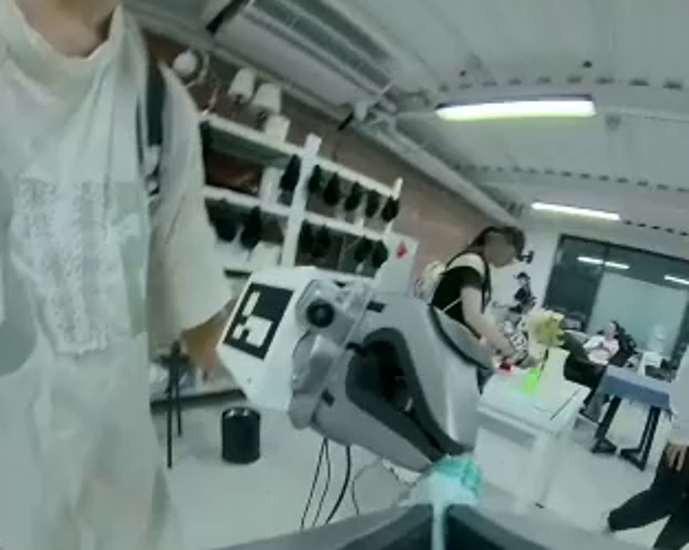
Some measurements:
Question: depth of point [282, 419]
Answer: I'd estimate 225.5 cm.

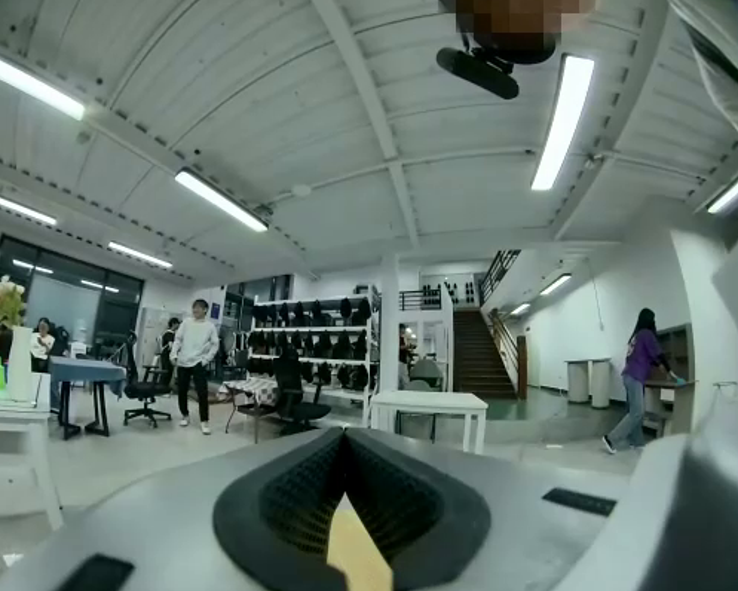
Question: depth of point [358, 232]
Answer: I'd estimate 338.5 cm.

